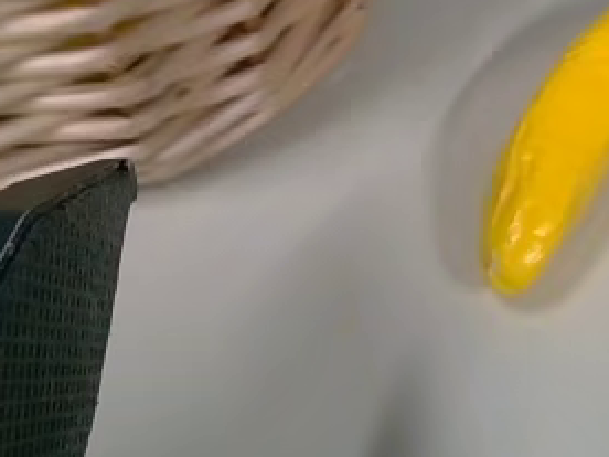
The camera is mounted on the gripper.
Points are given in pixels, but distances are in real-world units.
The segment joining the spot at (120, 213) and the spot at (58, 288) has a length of 0.02 m.
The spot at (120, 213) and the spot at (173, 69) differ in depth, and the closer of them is the spot at (120, 213).
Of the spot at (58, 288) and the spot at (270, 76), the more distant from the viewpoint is the spot at (270, 76).
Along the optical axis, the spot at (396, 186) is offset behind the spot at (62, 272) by 0.12 m.
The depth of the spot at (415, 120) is 0.22 m.
